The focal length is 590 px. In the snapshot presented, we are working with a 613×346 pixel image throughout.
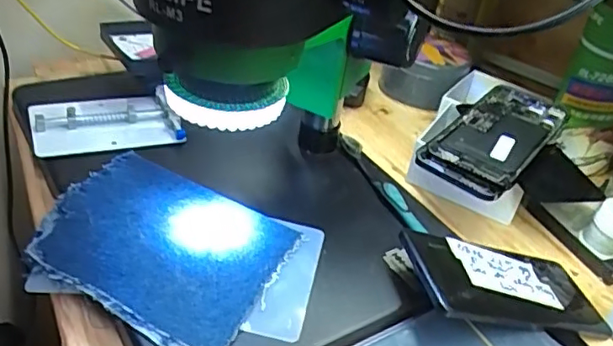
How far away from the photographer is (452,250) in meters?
0.411

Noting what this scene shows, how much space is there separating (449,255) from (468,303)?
46 millimetres

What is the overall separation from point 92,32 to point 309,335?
38.7cm

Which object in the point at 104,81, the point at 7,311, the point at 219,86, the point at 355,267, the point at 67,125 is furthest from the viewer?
the point at 7,311

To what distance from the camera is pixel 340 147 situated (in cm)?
53.1

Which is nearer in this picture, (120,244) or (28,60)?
(120,244)

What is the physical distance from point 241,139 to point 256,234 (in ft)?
0.303

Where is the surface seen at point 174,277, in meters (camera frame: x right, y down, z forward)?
(-0.085, 0.067, 0.377)

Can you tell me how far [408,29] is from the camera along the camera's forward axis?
14.93 inches

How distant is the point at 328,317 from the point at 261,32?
19.3 cm

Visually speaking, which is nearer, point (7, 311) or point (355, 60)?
point (355, 60)

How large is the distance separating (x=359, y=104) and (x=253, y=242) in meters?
0.275

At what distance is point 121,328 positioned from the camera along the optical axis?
35.2 cm

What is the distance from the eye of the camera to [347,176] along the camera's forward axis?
19.52 inches

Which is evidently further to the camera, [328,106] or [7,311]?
[7,311]

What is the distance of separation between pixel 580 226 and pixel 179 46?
0.382 metres

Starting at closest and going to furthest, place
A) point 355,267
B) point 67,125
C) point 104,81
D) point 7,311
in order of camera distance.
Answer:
point 355,267 → point 67,125 → point 104,81 → point 7,311

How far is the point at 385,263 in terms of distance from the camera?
42.1 cm

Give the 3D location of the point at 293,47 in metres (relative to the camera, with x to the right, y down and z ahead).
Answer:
(-0.007, -0.064, 0.301)

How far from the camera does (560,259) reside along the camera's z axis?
0.483 metres

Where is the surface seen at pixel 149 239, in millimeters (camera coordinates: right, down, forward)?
(-107, 45, 402)

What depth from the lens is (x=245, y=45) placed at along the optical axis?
281 mm

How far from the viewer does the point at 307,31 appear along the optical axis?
29.5 centimetres
